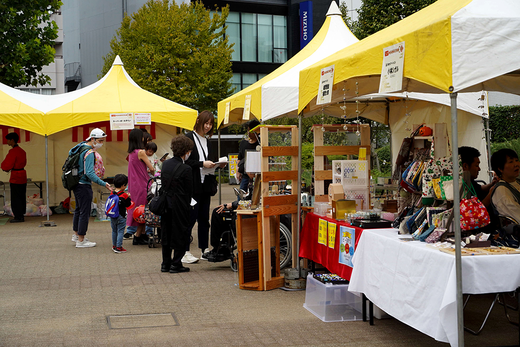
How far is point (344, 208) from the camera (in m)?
5.746
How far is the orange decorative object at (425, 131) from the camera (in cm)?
490.6
